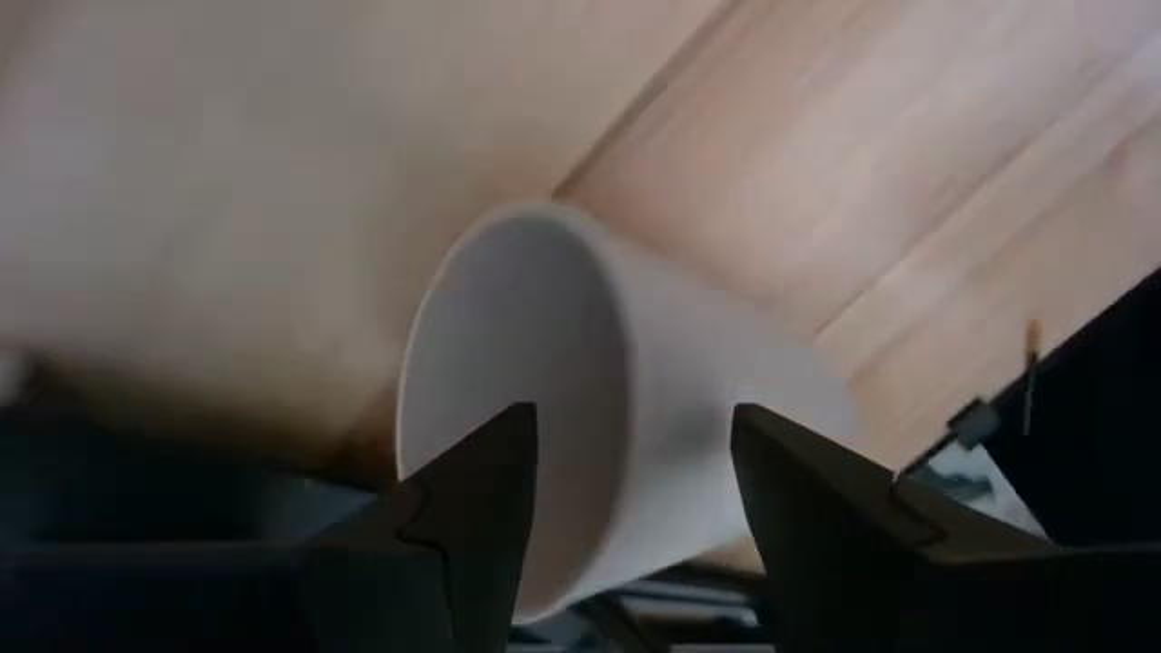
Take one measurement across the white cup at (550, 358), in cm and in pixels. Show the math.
Real size ≈ 9.2 cm
Opposite edges: (451, 249), (719, 545)
Size in pixels = √((719 − 451)² + (545 − 249)²) = 399 px
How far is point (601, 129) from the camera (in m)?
0.142
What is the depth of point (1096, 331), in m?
0.355
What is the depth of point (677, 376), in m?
0.112
